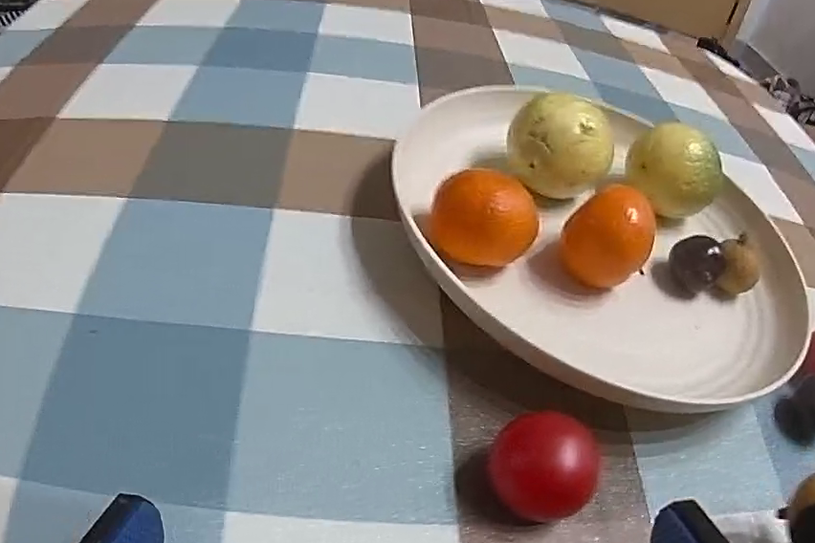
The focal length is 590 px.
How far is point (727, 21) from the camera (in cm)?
200.5
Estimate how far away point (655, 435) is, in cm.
19.6
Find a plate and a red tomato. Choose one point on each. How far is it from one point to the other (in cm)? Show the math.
Plate: at (643, 346), depth ≈ 21.8 cm
Red tomato: at (542, 463), depth ≈ 15.2 cm
Offset in the image plane ≈ 6.3 cm
Depth offset = 21.8 - 15.2 = 6.6 cm
Distance = √(offset in the image plane² + depth offset²) = √(6.3² + 6.6²) = 9.1 cm
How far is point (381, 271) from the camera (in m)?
0.224
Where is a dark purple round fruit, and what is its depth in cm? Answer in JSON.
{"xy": [696, 259], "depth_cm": 23.0}
